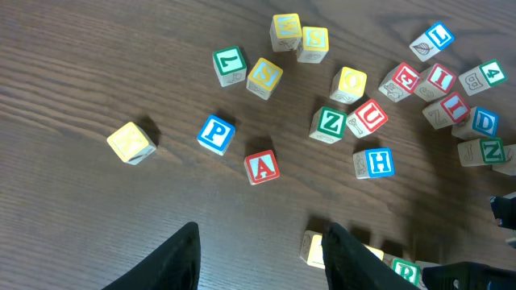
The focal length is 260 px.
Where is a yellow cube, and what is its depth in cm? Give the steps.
Position in the image: (348, 85)
Endpoints: (344, 102), (352, 69)
Apparent size = √((352 − 344)² + (102 − 69)²) = 34 px
True size ≈ 3.9 cm
Depth = focal length × true size / apparent size = 260 × 3.9 / 34 = 29.8 cm
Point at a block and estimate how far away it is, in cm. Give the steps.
Position in the image: (266, 73)
Endpoints: (254, 93), (272, 64)
Apparent size = √((272 − 254)² + (93 − 64)²) = 34 px
True size ≈ 3.7 cm
Depth = focal length × true size / apparent size = 260 × 3.7 / 34 = 28.3 cm
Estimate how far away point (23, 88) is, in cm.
28.5
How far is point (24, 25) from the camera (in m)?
0.298
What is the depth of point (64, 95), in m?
0.288
